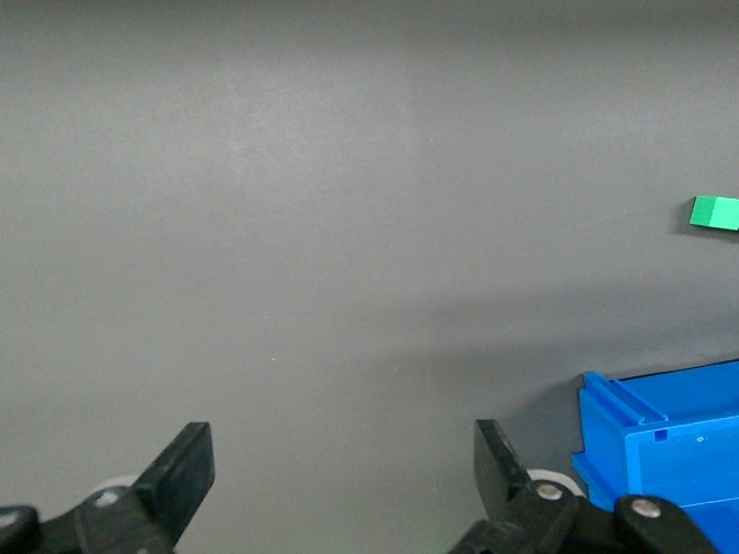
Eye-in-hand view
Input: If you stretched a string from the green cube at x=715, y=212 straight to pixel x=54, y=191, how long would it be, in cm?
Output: 79.3
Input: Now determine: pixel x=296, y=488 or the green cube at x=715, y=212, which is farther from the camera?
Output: pixel x=296, y=488
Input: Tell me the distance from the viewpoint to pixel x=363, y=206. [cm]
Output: 54.6
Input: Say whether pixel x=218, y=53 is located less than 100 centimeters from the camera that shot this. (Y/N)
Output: Y
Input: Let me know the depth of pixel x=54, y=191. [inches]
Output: 21.3
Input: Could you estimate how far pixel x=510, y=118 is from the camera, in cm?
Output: 52.9
